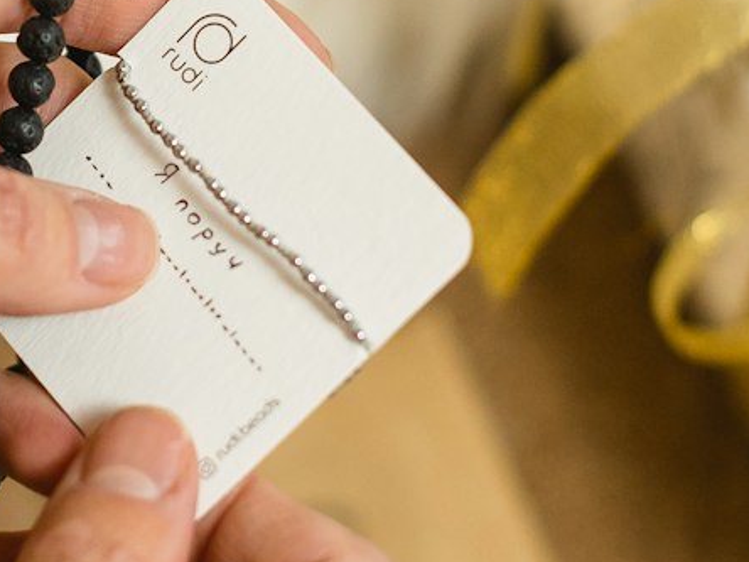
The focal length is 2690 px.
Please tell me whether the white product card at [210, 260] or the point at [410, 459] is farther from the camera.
the point at [410, 459]
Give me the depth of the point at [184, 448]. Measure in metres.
0.338m
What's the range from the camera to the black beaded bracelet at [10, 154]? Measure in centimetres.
36.3cm
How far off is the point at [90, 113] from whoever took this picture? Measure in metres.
0.364m
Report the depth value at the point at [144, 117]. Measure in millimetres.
360mm
